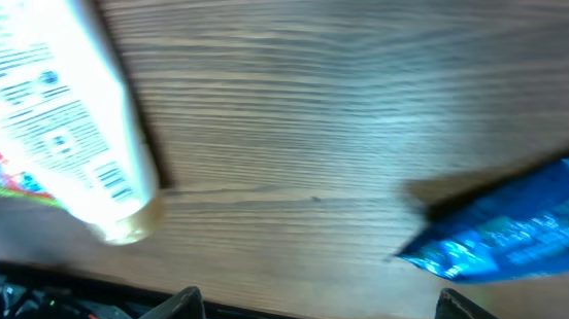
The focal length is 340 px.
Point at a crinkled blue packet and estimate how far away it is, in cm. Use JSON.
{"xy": [562, 221], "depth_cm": 14.2}
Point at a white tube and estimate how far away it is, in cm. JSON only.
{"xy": [65, 130], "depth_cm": 15.6}
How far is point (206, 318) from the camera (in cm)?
38.3
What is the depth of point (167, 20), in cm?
14.5
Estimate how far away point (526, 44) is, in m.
0.12
